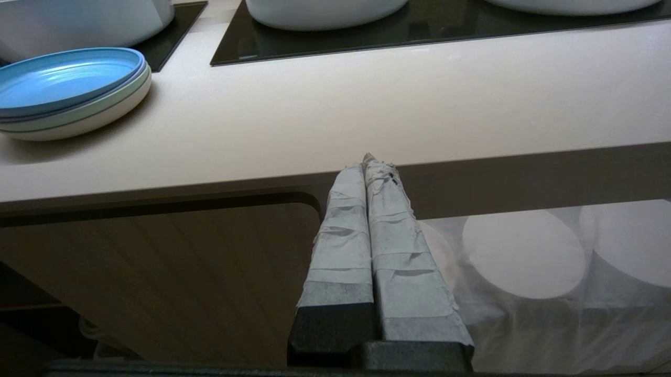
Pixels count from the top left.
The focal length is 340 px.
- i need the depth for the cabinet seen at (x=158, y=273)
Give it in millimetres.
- I'd estimate 425 mm.
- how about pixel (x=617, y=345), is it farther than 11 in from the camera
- yes
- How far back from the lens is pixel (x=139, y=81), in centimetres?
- Maybe 42.8 cm.
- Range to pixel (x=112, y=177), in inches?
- Estimated at 13.3 in.
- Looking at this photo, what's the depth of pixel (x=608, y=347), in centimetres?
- It's about 69.5 cm away.
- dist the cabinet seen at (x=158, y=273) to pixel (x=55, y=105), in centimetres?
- About 22.4 cm.
